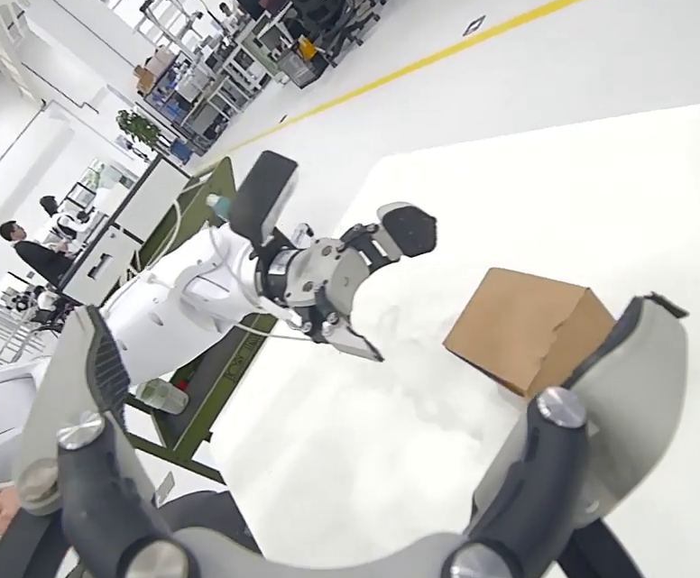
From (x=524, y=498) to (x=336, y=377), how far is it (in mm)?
505

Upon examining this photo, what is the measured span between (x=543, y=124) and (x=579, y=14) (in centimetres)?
65.8

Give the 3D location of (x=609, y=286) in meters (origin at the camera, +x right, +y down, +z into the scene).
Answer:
(0.214, -0.002, 0.361)

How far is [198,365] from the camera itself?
4.362ft

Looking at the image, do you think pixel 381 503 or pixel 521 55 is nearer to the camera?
pixel 381 503

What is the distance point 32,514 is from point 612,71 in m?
1.823

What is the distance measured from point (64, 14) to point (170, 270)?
560.7 cm

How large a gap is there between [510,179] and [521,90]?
1.497m

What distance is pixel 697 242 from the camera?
12.81 inches

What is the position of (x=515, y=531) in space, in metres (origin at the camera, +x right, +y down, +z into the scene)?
(0.025, 0.037, 0.066)

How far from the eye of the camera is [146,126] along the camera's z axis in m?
5.248

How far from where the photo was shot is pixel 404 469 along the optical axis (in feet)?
1.369

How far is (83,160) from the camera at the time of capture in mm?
5773

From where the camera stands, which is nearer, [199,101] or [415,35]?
[415,35]

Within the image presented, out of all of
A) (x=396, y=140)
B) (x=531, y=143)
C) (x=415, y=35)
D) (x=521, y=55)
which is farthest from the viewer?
(x=415, y=35)

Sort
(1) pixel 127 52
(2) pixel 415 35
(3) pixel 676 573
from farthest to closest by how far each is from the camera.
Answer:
(1) pixel 127 52 > (2) pixel 415 35 > (3) pixel 676 573

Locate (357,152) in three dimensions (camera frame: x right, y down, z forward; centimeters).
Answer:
(1.5, -83.9, 264.7)

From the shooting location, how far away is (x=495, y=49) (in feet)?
6.926

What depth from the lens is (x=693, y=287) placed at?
1.026ft

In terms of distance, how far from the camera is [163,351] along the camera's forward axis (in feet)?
1.487

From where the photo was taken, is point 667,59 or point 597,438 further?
point 667,59

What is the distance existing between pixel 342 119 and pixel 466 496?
3.206m

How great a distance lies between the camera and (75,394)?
9.1cm
